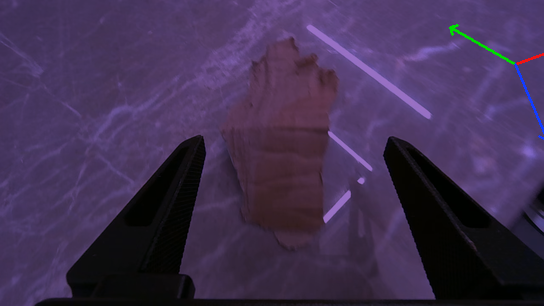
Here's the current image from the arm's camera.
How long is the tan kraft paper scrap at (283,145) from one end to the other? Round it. Estimated 0.11 m.
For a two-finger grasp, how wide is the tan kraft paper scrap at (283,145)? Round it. It's about 0.05 m across.
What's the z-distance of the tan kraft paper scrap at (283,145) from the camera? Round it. Its depth is about 0.14 m.
